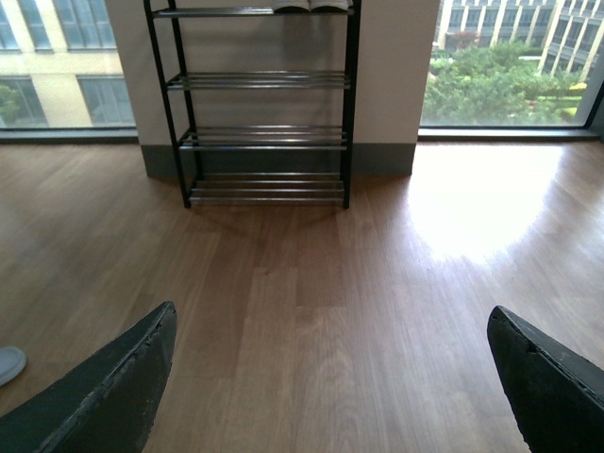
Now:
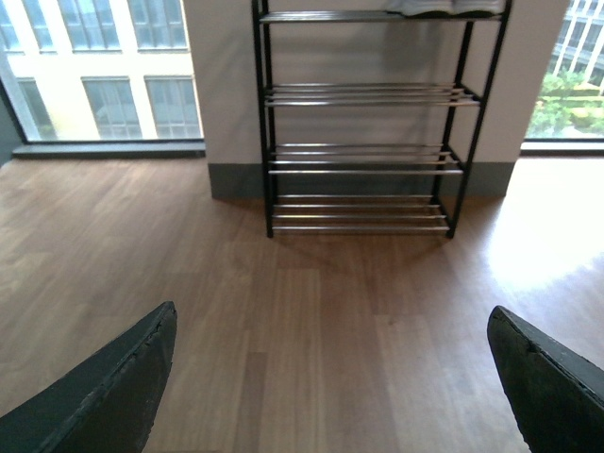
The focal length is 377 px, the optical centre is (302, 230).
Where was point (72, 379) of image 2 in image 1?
on the gripper
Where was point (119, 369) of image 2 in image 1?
on the gripper
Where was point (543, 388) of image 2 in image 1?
on the gripper
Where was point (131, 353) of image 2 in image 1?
on the gripper
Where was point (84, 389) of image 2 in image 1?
on the gripper
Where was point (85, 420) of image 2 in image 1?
on the gripper
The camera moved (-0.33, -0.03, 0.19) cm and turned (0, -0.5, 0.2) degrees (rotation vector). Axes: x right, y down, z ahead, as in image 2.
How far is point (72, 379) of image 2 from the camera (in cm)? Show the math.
Same point in image 1: it moves with the camera, so can't triangulate
Depth by eye ≈ 6.8 cm
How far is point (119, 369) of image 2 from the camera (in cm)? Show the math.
Same point in image 1: it moves with the camera, so can't triangulate
Depth by eye ≈ 7.2 cm
